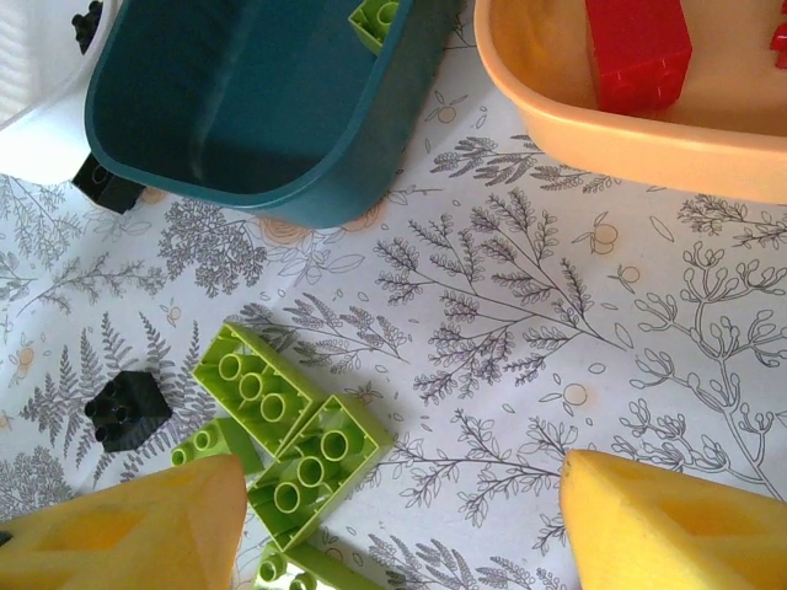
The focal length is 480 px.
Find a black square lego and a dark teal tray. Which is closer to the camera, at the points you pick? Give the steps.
Black square lego: pixel (129, 408), depth ≈ 24.7 cm
Dark teal tray: pixel (250, 105), depth ≈ 28.5 cm
Depths: 24.7 < 28.5
Answer: black square lego
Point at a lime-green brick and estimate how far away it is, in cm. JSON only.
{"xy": [223, 436], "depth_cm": 22.8}
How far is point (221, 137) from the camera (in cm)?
28.6
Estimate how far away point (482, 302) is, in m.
0.22
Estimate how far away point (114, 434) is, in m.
0.25
